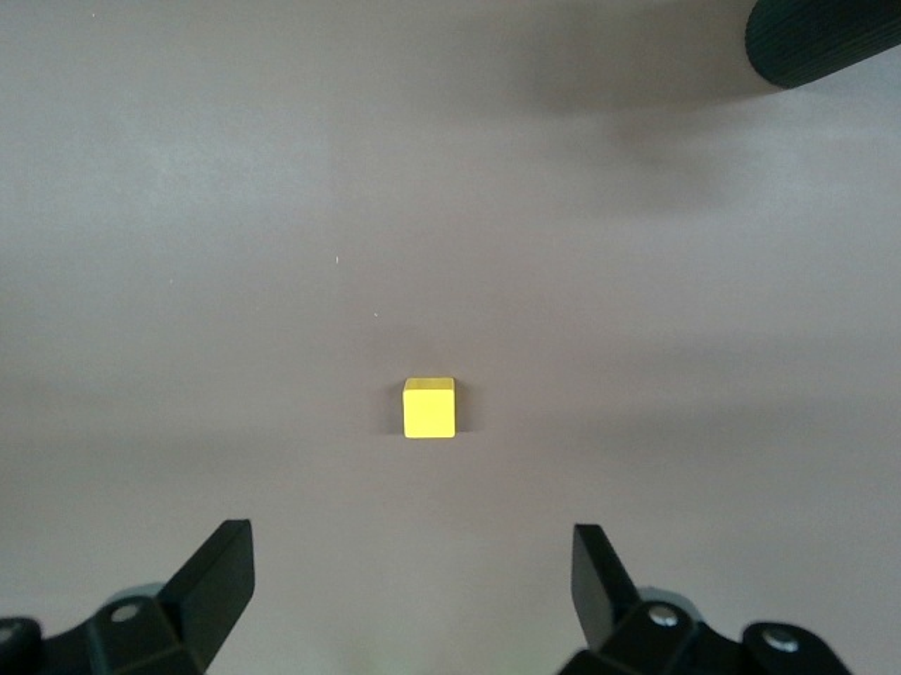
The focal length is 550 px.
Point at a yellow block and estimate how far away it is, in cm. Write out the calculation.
Pixel: (430, 415)
Edge pixels: (404, 409), (454, 407)
Span in pixels = √((454 - 404)² + (409 - 407)²) = 50 px
Real span ≈ 4.8 cm
Depth = focal length × real span / span in pixels = 550 × 4.8 / 50 = 52.8 cm
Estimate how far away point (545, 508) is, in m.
0.607
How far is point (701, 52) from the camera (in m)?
0.514
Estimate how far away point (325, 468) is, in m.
0.600
